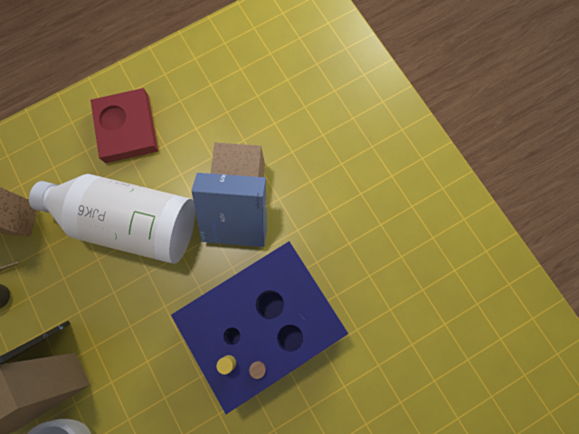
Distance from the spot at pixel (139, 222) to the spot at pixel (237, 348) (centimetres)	14.6
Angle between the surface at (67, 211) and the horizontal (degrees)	21
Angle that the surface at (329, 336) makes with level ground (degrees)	0
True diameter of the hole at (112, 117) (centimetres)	3.0
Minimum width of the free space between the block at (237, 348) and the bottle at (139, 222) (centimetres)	4.4
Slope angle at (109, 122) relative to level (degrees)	0
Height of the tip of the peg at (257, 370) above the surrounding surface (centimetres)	0.7
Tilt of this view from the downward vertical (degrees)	13
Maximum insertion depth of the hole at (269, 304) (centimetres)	3.3
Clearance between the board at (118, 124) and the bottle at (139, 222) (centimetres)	2.8
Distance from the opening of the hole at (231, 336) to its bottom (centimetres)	2.8
